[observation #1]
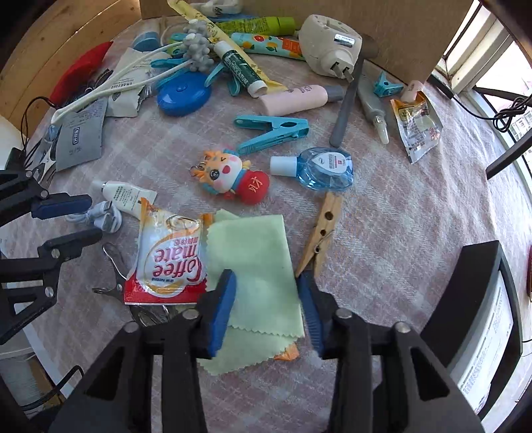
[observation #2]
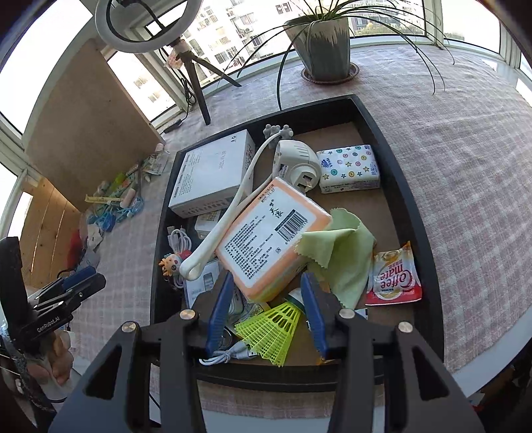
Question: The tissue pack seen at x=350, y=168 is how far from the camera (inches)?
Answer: Approximately 8.6 in

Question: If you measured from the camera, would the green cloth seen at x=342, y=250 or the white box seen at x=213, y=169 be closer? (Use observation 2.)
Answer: The green cloth

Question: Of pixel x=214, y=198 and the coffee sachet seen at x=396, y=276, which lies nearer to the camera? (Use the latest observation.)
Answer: The coffee sachet seen at x=396, y=276

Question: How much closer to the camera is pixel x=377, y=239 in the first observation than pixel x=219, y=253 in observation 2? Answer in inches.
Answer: 3.4 in

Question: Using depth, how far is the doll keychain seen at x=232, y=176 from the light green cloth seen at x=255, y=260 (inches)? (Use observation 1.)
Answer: Approximately 2.1 in

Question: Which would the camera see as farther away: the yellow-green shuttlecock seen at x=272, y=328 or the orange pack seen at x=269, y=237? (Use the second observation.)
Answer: The orange pack

